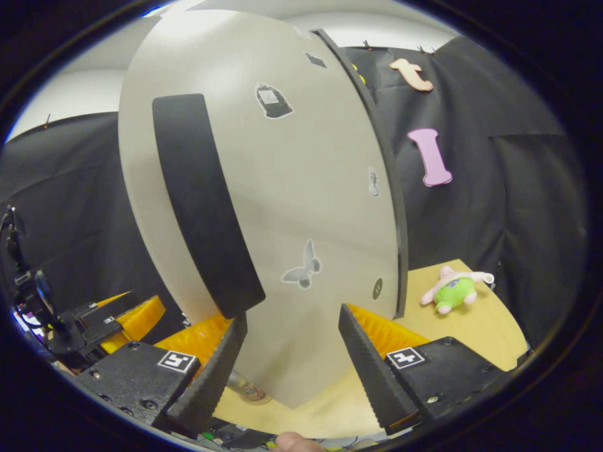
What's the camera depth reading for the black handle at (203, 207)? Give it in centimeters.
9.4 cm
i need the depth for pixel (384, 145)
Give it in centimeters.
30.9 cm
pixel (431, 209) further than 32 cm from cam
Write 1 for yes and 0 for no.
1
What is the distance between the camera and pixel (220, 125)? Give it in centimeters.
12.2 cm
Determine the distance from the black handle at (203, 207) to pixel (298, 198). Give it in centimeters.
9.7 cm
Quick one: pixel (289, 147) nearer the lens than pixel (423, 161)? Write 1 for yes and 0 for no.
1
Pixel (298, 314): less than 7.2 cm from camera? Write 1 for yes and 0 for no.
0
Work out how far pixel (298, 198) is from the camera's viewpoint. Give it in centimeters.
17.6 cm
